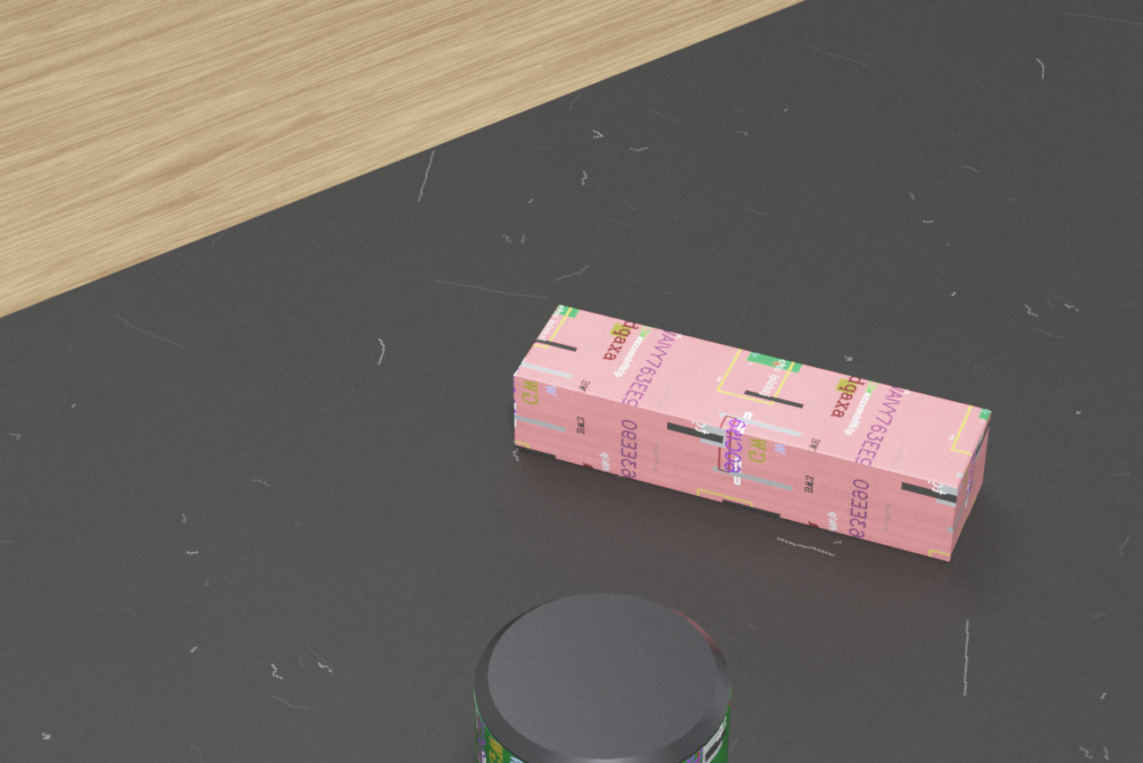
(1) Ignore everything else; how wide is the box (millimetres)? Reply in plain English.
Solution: About 56 mm.
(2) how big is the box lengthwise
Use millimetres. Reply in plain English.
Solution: Around 172 mm long.
